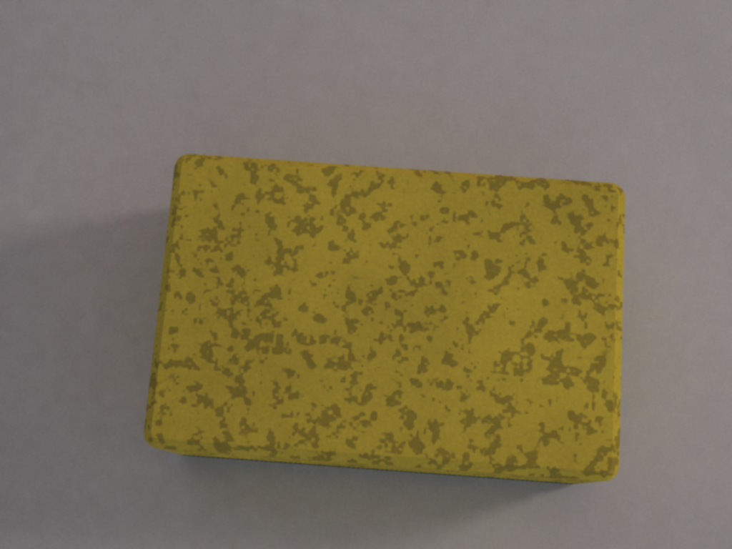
Estimate depth: the sponge located at 390,320. (in cm) Round it.
23 cm.
Estimate depth: the spot at 46,102. (in cm) Round it.
29 cm.
Estimate depth: the spot at 316,460. (in cm) Round it.
23 cm.
Estimate depth: the spot at 201,14. (in cm) Round it.
29 cm.
Estimate depth: the spot at 299,537. (in cm) Round it.
26 cm.
Estimate depth: the spot at 369,415. (in cm) Round it.
23 cm.
Give the depth of the spot at 280,258 relative to the camera. (in cm) Round it.
24 cm.
i need the depth for the spot at 285,58
(in cm) Round it.
29 cm.
